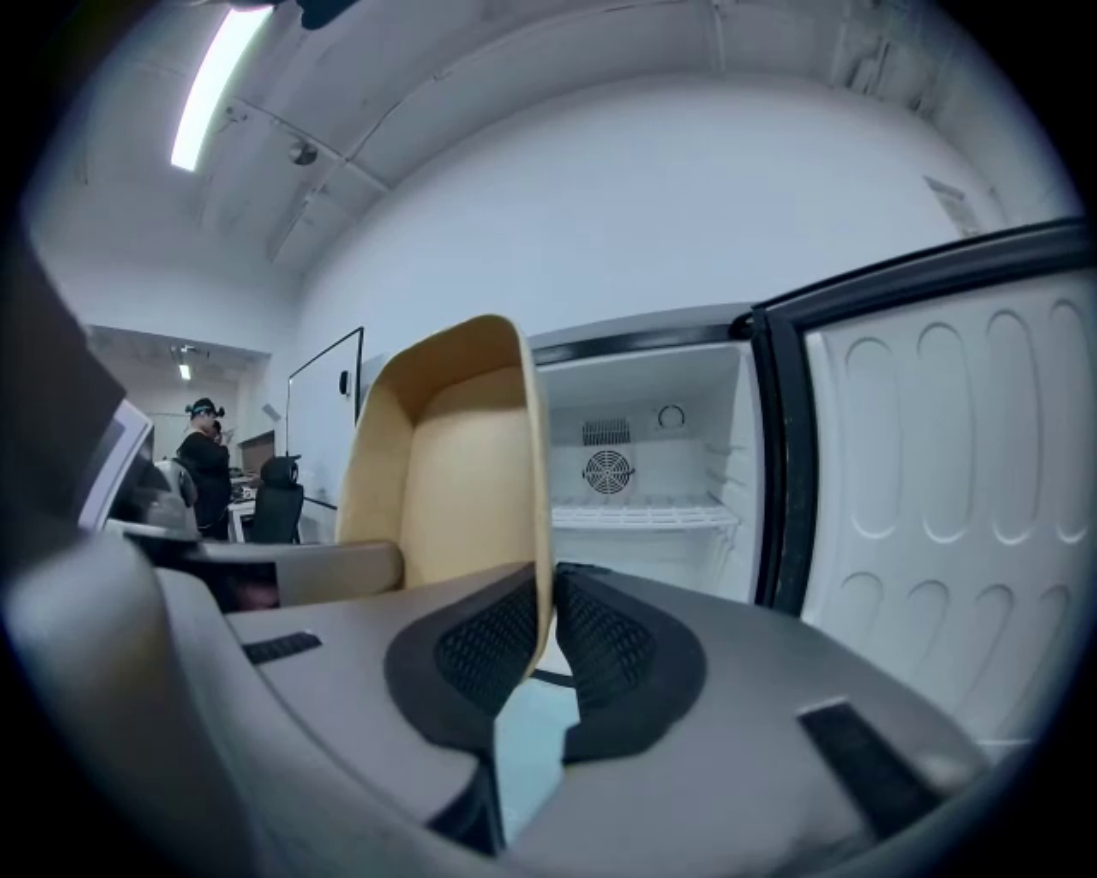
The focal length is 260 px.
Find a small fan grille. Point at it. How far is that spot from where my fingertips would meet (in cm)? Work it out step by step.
Where the fingertips would meet: pixel (534, 558), depth ≈ 10.7 cm
Small fan grille: pixel (607, 472), depth ≈ 46.7 cm
Ahead = object depth - fingertip depth = 46.7 - 10.7 = 36.0 cm
Right of the fingertips ≈ 11.2 cm
Down from the fingertips ≈ 1.3 cm
Straight-line distance = sqrt(ahead^2 + right^2 + down^2) = sqrt(36.0^2 + 11.2^2 + 1.3^2) = 37.7 cm
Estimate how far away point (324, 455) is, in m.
1.139
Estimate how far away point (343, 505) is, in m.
0.127
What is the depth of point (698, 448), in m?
0.414
